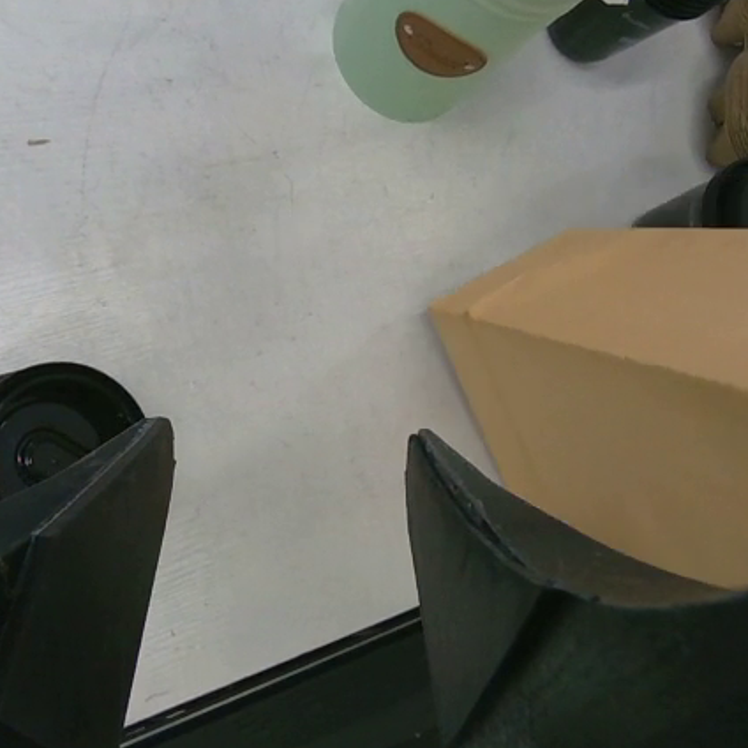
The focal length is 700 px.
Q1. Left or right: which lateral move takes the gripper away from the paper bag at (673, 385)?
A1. left

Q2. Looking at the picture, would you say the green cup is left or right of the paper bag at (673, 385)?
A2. left

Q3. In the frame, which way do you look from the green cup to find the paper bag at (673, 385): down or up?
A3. down

